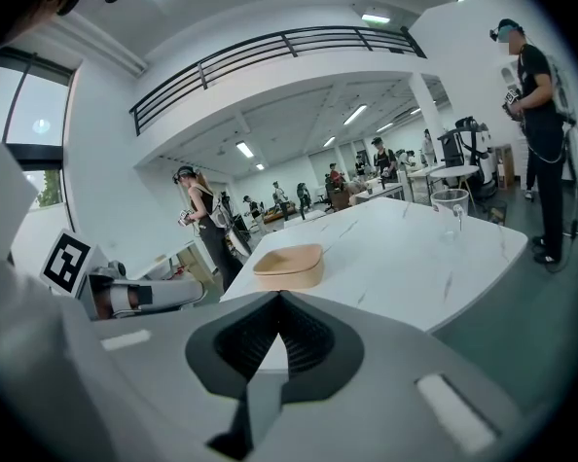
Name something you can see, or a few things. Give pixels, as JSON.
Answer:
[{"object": "container", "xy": [288, 266]}]

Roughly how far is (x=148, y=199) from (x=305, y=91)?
360.0 centimetres

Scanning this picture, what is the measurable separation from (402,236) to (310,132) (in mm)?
5189

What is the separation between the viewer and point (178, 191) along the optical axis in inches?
114.20

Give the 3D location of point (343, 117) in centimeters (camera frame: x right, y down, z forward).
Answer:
(175.0, -356.4, 376.3)

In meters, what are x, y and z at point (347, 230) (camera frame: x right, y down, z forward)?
(0.216, -0.002, 0.521)

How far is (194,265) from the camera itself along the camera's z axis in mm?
2271

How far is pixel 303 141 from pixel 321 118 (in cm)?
133.3

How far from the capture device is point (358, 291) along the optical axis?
24.7 cm

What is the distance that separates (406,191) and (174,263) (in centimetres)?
473.8

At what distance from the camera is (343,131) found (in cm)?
453.3

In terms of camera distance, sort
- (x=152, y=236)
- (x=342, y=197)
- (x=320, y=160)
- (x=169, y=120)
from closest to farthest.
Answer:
(x=169, y=120) < (x=152, y=236) < (x=342, y=197) < (x=320, y=160)

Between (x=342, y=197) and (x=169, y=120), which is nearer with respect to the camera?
(x=169, y=120)

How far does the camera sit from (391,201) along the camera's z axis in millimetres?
608

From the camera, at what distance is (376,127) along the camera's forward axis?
4279 millimetres

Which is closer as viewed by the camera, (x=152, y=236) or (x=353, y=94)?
(x=152, y=236)

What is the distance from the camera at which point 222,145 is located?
3.185m

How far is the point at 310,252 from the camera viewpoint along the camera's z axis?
1.285 feet
